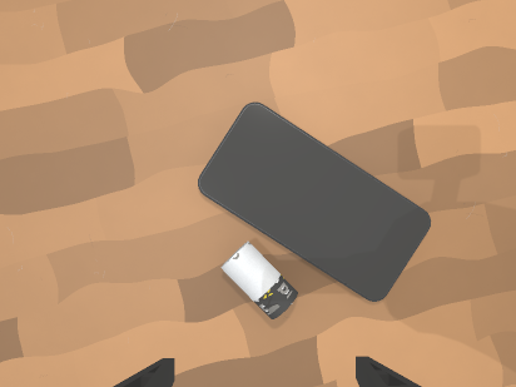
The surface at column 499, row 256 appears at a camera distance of 289 mm.
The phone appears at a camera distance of 275 mm.
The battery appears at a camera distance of 258 mm.
